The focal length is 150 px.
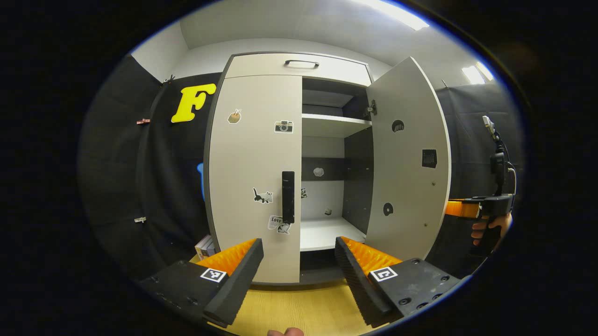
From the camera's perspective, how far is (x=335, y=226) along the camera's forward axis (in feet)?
1.98

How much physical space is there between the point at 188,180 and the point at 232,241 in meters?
0.59

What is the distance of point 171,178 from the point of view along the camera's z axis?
2.218 ft

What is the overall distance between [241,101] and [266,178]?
0.27 meters

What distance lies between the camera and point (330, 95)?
0.54m

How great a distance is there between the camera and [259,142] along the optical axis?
0.38 m

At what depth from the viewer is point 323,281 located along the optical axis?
43.6cm

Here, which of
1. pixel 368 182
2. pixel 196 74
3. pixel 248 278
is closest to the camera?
pixel 248 278

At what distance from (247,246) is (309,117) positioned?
1.338 ft

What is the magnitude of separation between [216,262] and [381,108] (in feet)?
1.74

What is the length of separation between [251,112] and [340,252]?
41.2cm

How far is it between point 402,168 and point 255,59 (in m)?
0.61

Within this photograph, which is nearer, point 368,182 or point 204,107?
point 368,182

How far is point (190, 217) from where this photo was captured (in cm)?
71.6

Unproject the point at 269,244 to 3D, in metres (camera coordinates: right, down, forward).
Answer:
(-0.086, 0.252, 0.389)

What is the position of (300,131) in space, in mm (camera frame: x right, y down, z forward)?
(7, -118, 391)

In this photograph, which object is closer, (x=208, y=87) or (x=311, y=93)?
(x=311, y=93)

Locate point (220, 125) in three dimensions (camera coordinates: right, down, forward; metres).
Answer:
(-0.219, -0.144, 0.363)

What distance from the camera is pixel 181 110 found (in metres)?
0.67

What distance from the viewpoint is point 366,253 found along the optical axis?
101 millimetres

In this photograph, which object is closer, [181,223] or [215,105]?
[215,105]

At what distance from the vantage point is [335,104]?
2.123 ft

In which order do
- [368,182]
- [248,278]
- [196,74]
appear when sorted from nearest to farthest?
[248,278], [368,182], [196,74]
